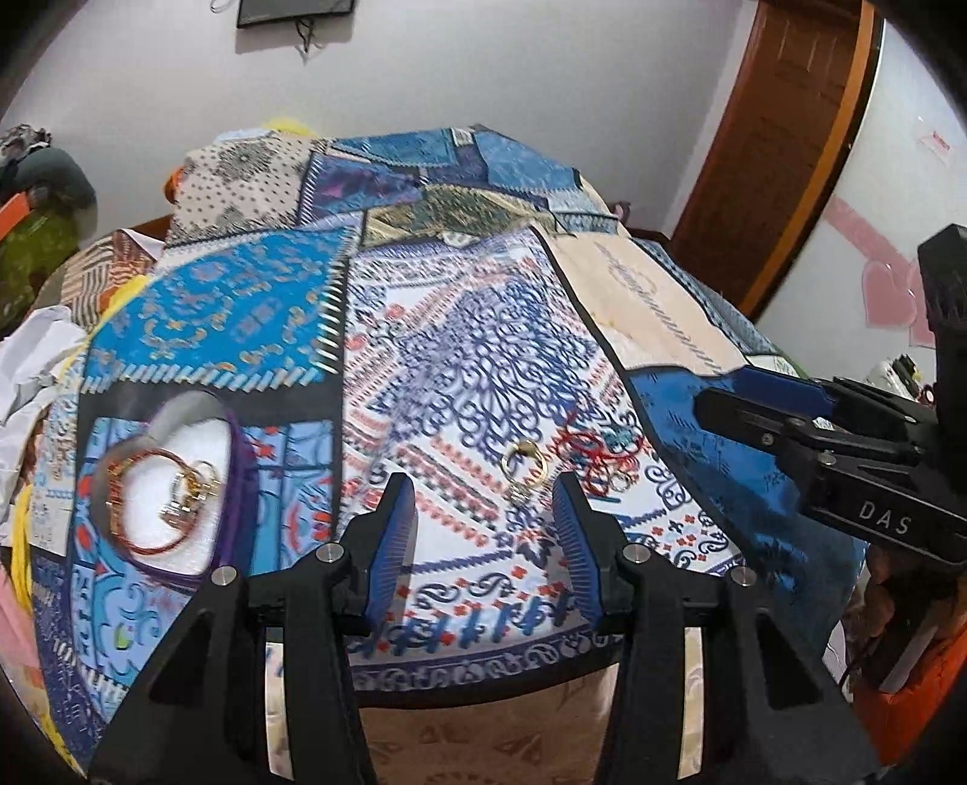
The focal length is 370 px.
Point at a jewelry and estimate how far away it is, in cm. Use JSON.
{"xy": [521, 489], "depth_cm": 14.8}
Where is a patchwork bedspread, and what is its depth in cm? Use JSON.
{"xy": [417, 304], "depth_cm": 26.8}
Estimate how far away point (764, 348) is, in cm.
29.8
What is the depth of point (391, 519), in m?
0.094
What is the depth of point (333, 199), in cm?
49.7
